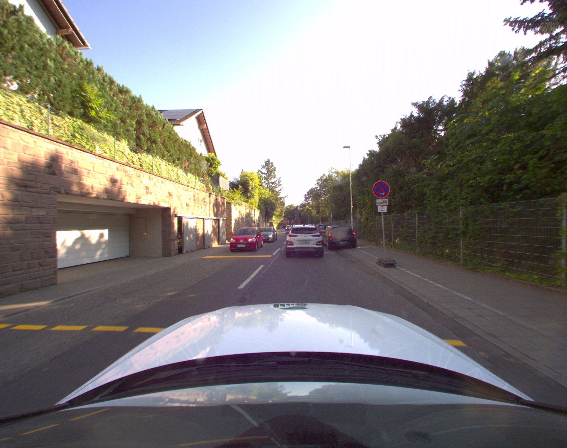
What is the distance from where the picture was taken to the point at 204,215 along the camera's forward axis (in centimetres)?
1452

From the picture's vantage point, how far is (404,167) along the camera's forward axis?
1140 centimetres

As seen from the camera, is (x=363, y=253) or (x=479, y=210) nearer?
(x=479, y=210)

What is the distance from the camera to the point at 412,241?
963 cm

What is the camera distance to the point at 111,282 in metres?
6.02

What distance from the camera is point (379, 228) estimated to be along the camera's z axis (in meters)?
15.3

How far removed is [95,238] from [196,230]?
4.83 meters

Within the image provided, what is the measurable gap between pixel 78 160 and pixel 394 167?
1265cm

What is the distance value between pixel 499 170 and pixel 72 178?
12106 mm

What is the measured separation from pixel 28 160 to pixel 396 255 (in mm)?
12172

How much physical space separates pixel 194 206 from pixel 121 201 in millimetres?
5259

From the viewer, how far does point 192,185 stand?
14.9 metres

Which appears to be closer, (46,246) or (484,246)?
(46,246)

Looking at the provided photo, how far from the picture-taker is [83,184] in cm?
648

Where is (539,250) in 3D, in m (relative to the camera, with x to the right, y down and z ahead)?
(6.27, 0.68, 5.29)

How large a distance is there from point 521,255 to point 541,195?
1.66 meters

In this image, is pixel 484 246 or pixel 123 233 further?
pixel 123 233

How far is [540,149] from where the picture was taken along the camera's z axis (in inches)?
196

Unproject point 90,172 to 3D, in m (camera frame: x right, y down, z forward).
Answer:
(-6.23, -1.59, 6.72)

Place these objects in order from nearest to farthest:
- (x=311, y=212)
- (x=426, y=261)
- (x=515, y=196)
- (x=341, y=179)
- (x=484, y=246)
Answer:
(x=515, y=196) < (x=484, y=246) < (x=426, y=261) < (x=341, y=179) < (x=311, y=212)

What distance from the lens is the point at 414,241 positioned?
9849mm

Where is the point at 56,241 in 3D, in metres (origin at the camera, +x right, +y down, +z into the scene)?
(-6.24, 0.49, 5.75)

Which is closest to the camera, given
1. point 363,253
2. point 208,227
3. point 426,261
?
point 426,261
